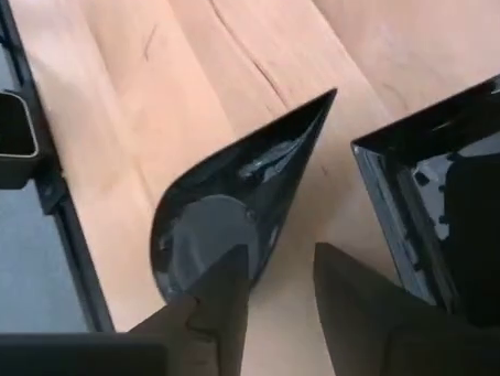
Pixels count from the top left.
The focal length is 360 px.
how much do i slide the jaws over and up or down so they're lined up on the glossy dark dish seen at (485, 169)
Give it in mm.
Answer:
Right 46 millimeters, then up 32 millimeters.
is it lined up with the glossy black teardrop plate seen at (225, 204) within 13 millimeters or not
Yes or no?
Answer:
No.
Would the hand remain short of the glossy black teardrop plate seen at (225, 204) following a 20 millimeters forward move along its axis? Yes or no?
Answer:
No.
